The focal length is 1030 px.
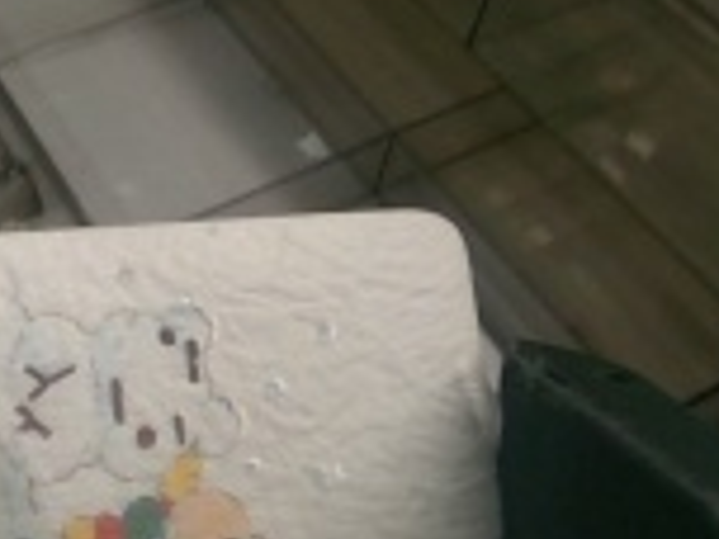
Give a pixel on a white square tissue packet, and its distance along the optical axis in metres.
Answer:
[215,512], 0.085 metres

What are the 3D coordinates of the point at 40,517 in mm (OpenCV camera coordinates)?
(-26, 21, 81)

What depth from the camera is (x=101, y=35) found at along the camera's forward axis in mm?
238

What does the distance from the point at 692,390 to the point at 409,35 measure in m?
0.083

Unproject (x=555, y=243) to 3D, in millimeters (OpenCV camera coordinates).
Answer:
(33, -4, 198)

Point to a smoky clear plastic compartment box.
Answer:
(541,54)

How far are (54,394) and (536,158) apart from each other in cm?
12.7

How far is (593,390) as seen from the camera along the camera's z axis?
0.288 feet

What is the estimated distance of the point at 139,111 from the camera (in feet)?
0.741

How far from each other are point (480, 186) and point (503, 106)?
0.018 meters

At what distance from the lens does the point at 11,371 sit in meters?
0.084

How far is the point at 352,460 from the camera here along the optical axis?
89mm

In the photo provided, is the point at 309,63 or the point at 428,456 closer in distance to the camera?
the point at 428,456

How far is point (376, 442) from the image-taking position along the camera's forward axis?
9.0 centimetres

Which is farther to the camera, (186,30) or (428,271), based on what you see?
(186,30)

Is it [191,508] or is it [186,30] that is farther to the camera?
[186,30]

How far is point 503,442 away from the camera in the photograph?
3.67 inches

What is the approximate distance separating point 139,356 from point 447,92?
0.131m

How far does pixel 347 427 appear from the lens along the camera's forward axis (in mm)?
89
